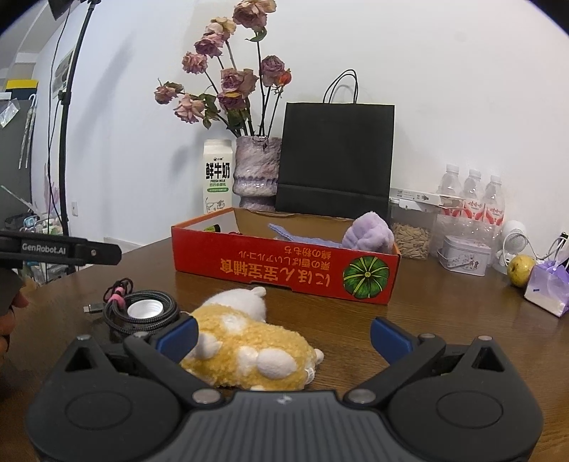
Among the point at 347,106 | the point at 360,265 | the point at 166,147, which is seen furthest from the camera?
the point at 166,147

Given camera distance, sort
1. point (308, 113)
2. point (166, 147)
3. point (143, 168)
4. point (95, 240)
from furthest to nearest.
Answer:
point (95, 240)
point (143, 168)
point (166, 147)
point (308, 113)

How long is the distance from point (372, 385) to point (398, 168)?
63.4 centimetres

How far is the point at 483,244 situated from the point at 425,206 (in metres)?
0.165

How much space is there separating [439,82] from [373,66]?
17.6 centimetres

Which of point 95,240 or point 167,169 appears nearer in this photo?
point 167,169

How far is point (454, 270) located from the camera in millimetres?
468

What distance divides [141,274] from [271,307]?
0.727 feet

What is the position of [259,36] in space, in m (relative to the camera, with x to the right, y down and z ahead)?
(-0.050, -0.426, 0.378)

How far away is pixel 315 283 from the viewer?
13.46 inches

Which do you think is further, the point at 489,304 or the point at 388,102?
the point at 388,102

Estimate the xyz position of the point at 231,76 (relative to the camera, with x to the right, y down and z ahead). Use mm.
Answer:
(-113, -375, 450)

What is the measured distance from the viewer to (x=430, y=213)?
48.9 centimetres

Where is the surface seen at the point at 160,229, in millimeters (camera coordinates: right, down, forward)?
(-478, -103, 931)

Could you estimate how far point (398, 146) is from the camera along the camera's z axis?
1.865 ft

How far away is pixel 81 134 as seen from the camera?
102.1 centimetres

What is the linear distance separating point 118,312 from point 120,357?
20.2 cm

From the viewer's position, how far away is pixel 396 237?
536 millimetres

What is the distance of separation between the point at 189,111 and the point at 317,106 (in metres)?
0.286

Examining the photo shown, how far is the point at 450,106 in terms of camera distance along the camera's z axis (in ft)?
1.578

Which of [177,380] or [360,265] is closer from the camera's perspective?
[177,380]

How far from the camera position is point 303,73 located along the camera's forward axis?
591 mm

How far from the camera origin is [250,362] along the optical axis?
0.157 metres
